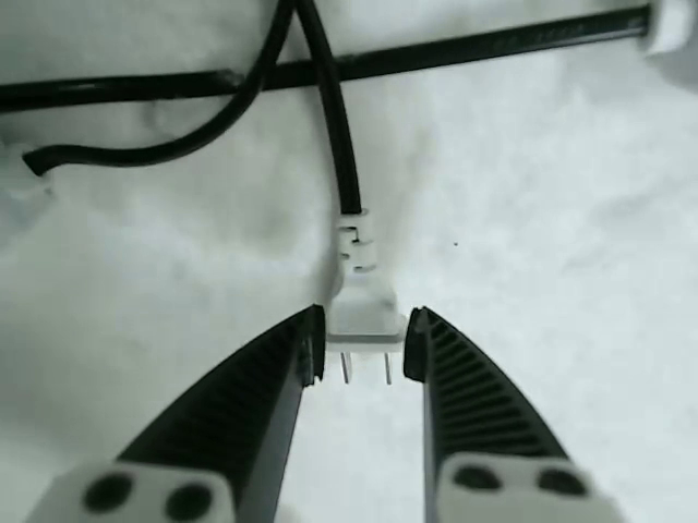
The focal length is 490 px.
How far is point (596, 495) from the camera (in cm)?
7.0
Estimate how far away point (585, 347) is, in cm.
14.6
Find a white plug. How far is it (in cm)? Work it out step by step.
Location: (366, 324)
Endpoints: (366, 209), (366, 352)
Apparent size = 352 − 209 = 143 px
Real size ≈ 3.8 cm
Depth = focal length × real size ÷ apparent size = 490 × 3.8 ÷ 143 = 13.0 cm
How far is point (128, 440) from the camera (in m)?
0.18
